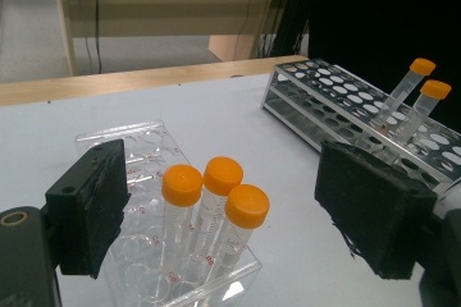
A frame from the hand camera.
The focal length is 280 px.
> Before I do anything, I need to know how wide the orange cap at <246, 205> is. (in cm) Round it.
about 2 cm
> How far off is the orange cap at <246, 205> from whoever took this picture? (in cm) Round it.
about 13 cm
